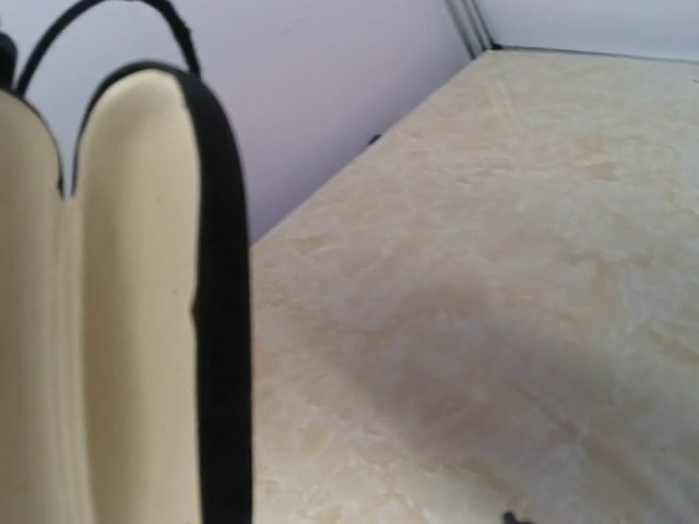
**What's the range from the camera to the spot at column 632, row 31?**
59.0 centimeters

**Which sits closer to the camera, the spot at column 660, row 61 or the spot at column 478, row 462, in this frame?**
the spot at column 478, row 462

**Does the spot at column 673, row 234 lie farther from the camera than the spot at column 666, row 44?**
no

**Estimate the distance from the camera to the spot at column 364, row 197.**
64.6 centimeters

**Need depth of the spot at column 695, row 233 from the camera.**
37.5 centimeters

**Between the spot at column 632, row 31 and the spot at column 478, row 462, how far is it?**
54.0 centimeters

